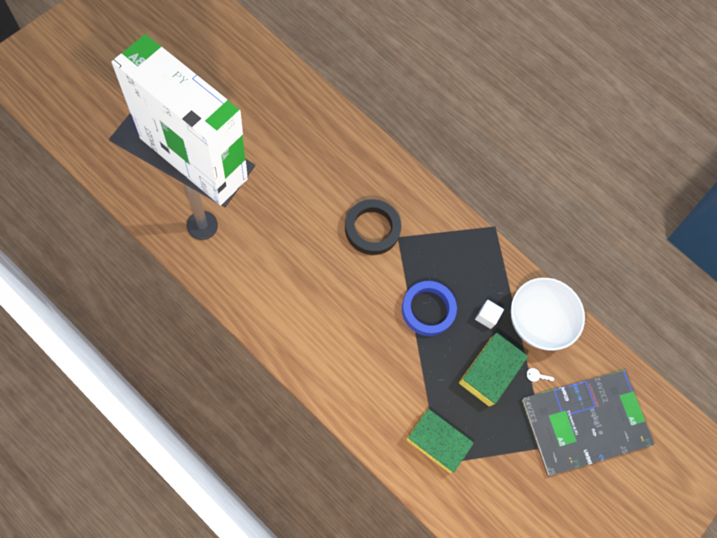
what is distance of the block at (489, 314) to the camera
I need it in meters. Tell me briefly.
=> About 1.39 meters from the camera.
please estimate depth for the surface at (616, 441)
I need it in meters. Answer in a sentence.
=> That's 1.36 meters.
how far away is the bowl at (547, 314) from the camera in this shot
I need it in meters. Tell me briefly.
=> Maybe 1.44 meters.
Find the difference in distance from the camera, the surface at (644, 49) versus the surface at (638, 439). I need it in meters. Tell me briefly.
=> 1.35 meters.
